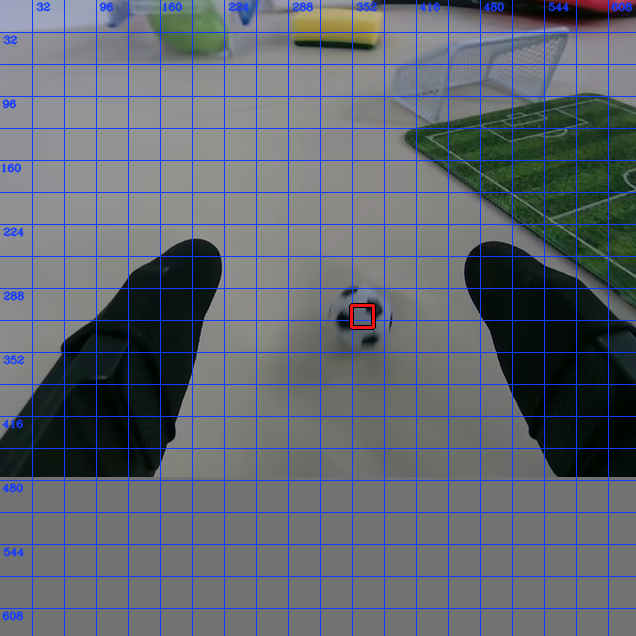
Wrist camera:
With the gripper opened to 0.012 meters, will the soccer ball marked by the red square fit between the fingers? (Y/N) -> N
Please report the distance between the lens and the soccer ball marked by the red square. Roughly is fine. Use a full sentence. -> The picture puts the soccer ball marked by the red square at a depth of 0.14 meters.
